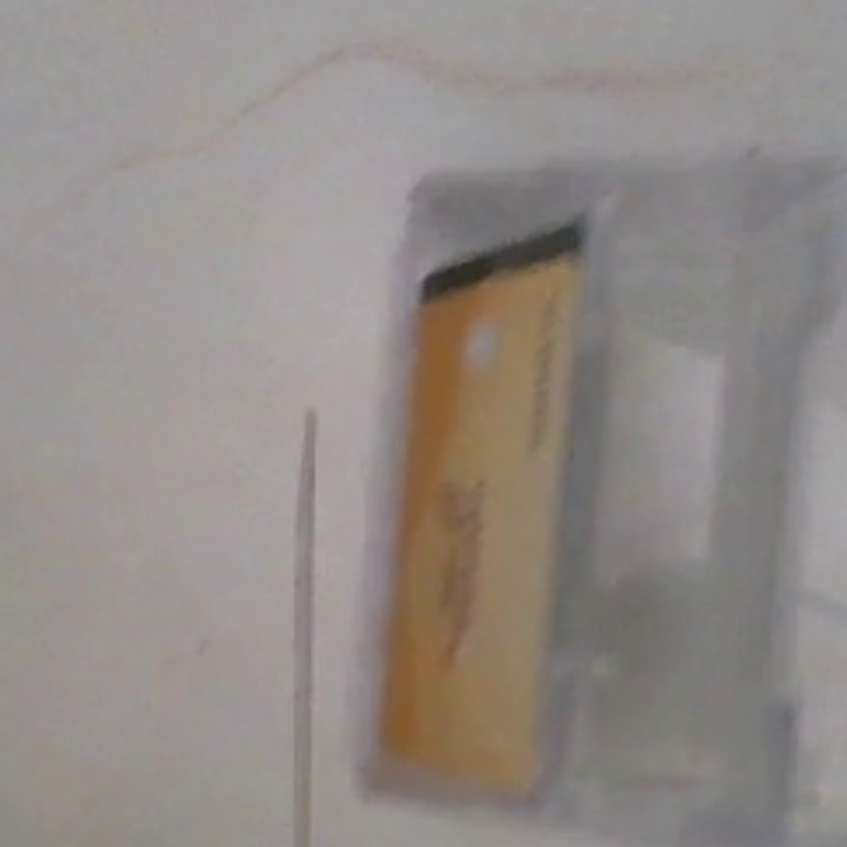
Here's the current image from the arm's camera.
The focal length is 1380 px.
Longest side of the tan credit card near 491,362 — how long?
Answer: 9.6 cm
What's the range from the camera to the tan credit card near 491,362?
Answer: 24.7 cm
